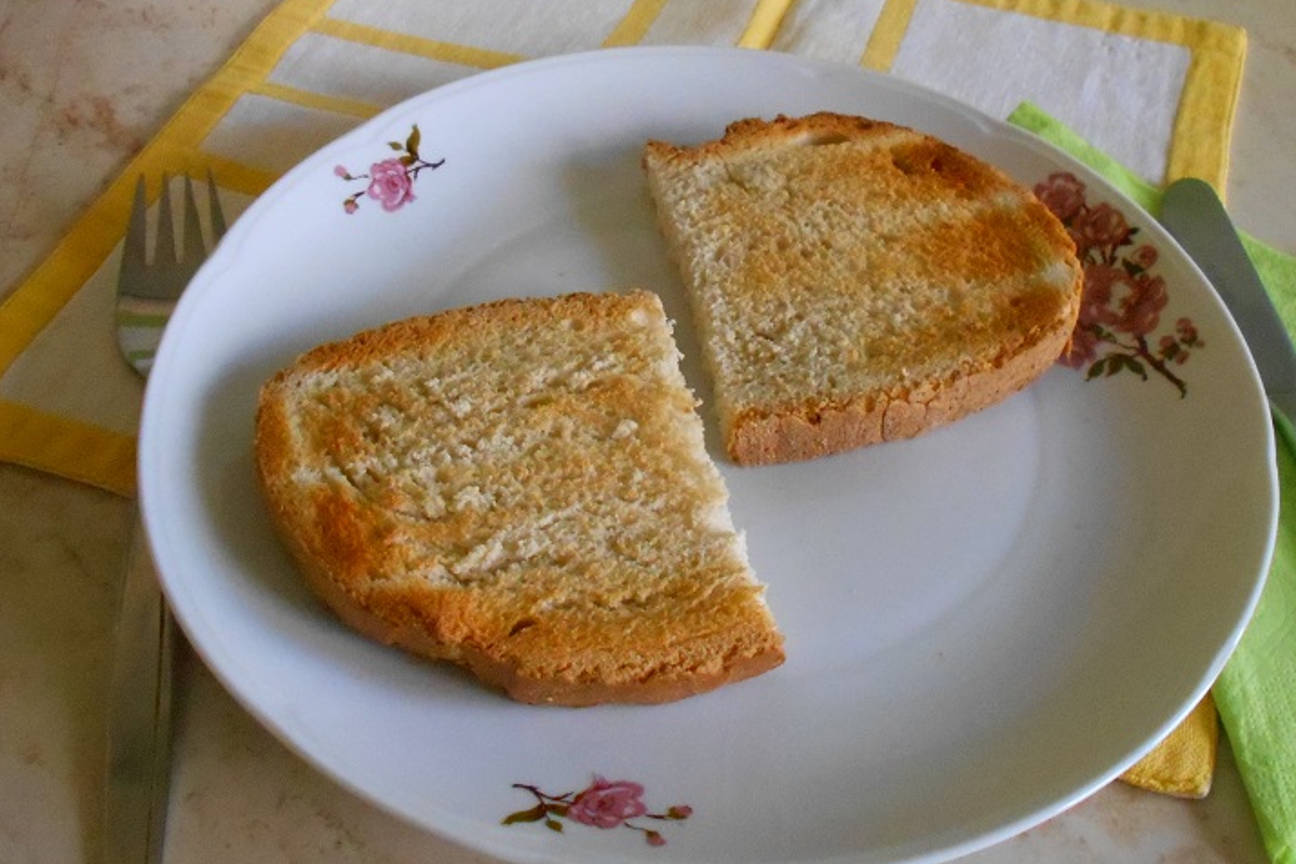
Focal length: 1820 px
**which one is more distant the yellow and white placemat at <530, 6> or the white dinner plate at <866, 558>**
For the yellow and white placemat at <530, 6> versus the white dinner plate at <866, 558>, the deeper object is the yellow and white placemat.

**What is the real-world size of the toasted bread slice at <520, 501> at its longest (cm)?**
The maximum extent of the toasted bread slice at <520, 501> is roughly 11.7 centimetres.

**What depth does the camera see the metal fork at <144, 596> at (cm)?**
From where the picture was taken, the metal fork at <144, 596> is about 36.6 centimetres away.

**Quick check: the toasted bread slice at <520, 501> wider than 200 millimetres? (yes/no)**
No

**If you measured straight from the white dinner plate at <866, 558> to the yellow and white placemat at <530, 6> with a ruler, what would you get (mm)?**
Measured in 3D, the distance from the white dinner plate at <866, 558> to the yellow and white placemat at <530, 6> is 230 millimetres.

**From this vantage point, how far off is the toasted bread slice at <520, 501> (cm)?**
The toasted bread slice at <520, 501> is at a depth of 38.0 centimetres.

